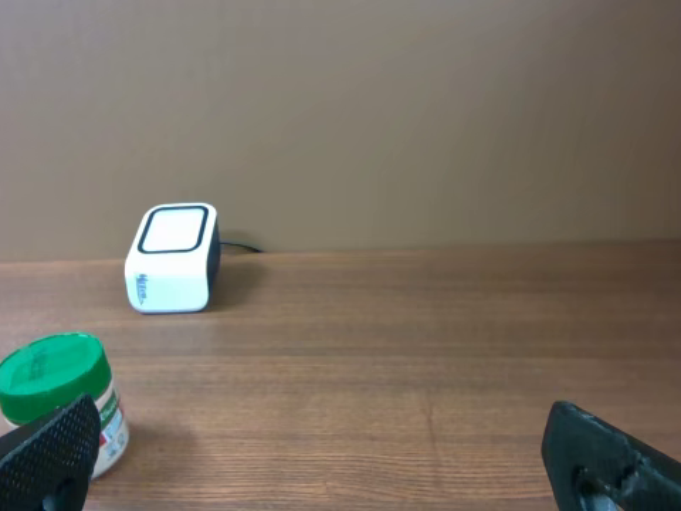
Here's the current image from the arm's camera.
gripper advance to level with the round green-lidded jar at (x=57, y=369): 15.9 cm
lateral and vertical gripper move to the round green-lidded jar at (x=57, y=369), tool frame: 16.8 cm left, then 11.5 cm down
